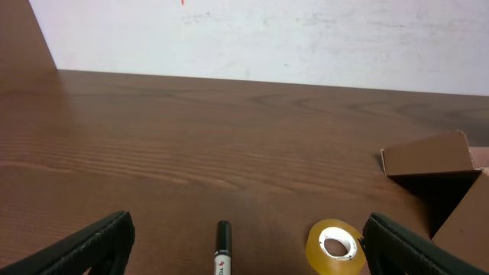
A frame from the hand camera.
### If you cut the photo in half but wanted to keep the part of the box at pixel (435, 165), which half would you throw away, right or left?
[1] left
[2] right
[1]

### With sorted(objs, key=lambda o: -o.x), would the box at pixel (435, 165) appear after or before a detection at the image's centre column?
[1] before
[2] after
[1]

